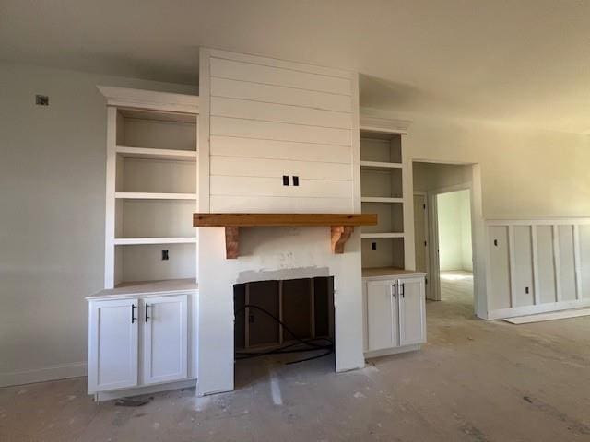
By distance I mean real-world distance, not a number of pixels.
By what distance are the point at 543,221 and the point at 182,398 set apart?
5455 millimetres

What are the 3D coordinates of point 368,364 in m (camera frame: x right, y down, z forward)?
(0.72, 1.41, 2.83)

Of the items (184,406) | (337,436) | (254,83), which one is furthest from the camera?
(254,83)

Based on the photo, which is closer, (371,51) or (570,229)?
(371,51)

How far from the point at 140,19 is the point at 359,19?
5.19ft

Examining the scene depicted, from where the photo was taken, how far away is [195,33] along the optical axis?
2.24 metres

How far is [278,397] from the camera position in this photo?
2275mm

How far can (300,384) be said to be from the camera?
2.47 m

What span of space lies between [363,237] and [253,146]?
1467mm

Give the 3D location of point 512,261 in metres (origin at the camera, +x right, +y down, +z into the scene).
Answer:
(3.26, 0.62, 4.31)

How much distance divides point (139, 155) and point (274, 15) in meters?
1.69

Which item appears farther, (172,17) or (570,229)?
(570,229)

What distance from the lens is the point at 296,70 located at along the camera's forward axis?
2693 mm

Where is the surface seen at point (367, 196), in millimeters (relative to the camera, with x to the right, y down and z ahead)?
(889, -300, 3529)

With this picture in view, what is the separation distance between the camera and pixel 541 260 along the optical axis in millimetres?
4480

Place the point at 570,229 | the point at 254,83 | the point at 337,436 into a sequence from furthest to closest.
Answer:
the point at 570,229, the point at 254,83, the point at 337,436

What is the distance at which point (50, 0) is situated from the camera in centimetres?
189

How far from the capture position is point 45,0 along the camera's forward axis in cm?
188

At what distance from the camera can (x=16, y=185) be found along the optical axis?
2588 millimetres

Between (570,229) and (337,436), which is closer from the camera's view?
(337,436)

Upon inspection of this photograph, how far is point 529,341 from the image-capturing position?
337 cm

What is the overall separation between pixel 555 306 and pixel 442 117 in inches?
137

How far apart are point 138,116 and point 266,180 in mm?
1393
